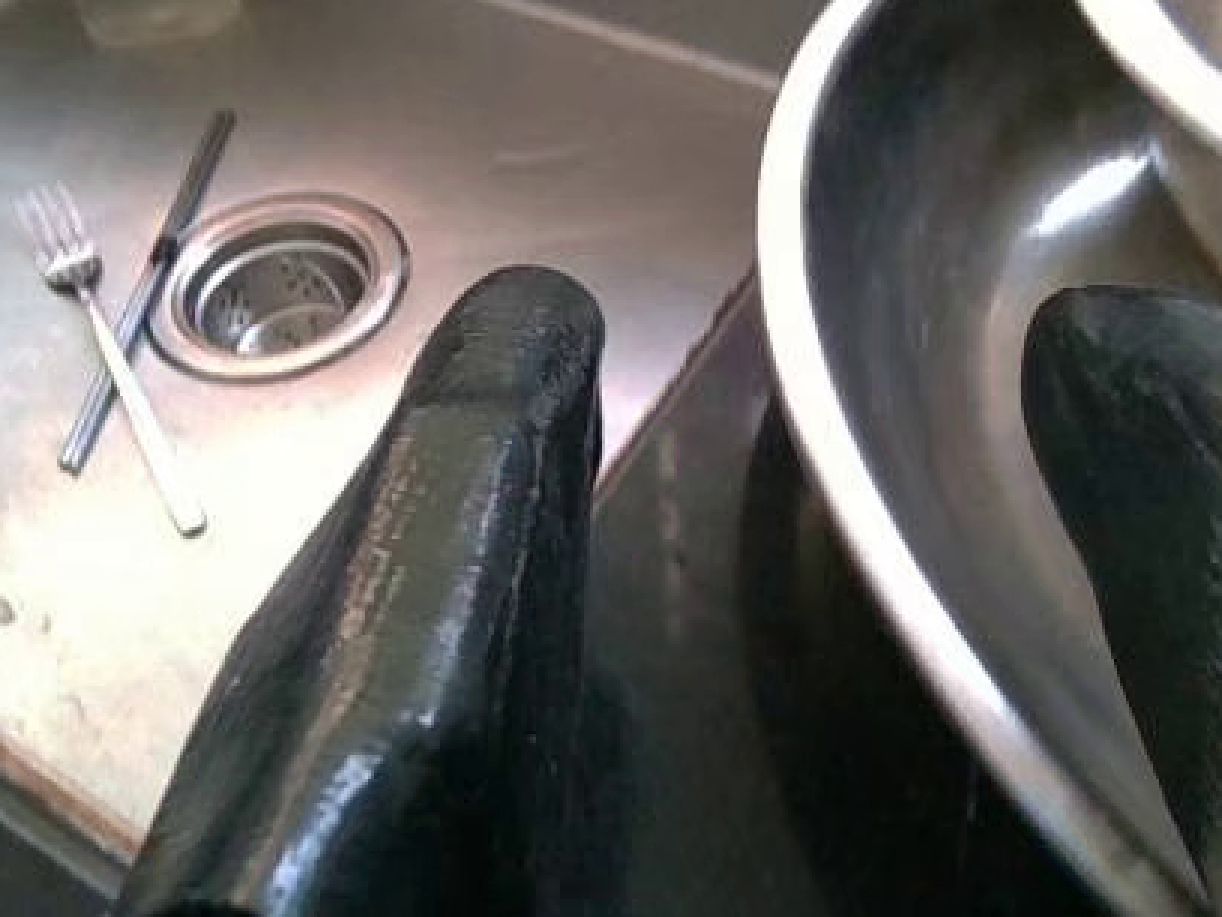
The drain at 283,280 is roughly 9.8 cm across.
